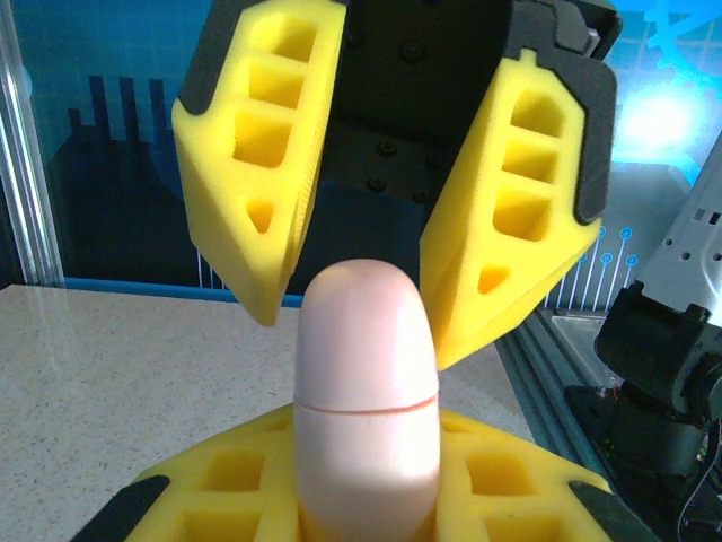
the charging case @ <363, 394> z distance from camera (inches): 2.1
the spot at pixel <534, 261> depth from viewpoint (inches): 3.1
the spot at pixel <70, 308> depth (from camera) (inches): 23.3
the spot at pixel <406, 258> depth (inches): 25.9
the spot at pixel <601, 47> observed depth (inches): 4.6
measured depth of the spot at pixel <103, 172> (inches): 25.6
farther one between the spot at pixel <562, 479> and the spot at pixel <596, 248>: spot at pixel <596, 248>
